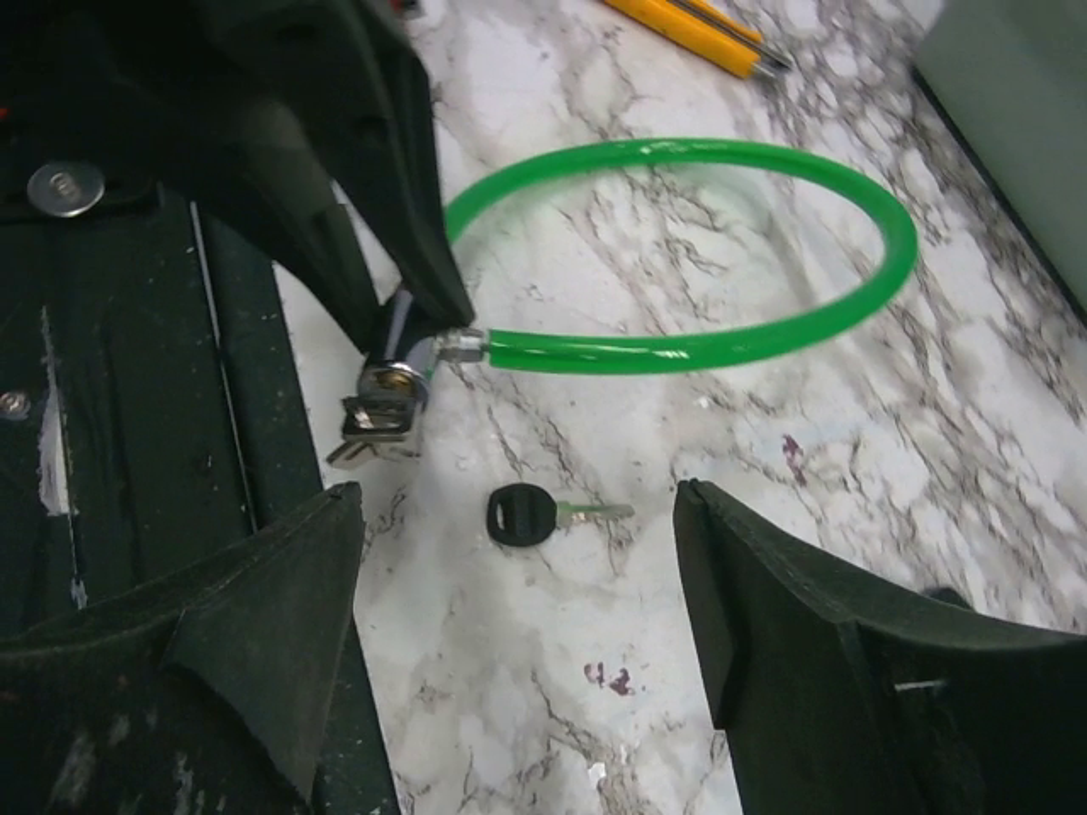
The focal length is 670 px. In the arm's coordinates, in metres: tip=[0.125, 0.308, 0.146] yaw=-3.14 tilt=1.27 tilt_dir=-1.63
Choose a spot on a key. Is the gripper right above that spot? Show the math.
Key: at (522, 510)
Where the gripper would land: (473, 585)
Gap right in the picture: about 0.018 m
Gap up in the picture: about 0.031 m
Picture right, in the arm's axes = (cos(yaw), sin(yaw)) = (cos(-3.14), sin(-3.14)) = (-1.000, -0.002)
Picture up, in the arm's axes = (-sin(yaw), cos(yaw)) = (0.002, -1.000)
Move = gap right * picture right + gap up * picture up = 0.018 * (-1.000, -0.002) + 0.031 * (0.002, -1.000) = (-0.018, -0.031) m
Target = tip + move = (0.125, 0.308) + (-0.018, -0.031) = (0.107, 0.277) m
Length of the move = sqrt((-0.018)^2 + (-0.031)^2) = 0.036 m
Lined up (within 0.02 m)? 0.036 >= 0.02, so no
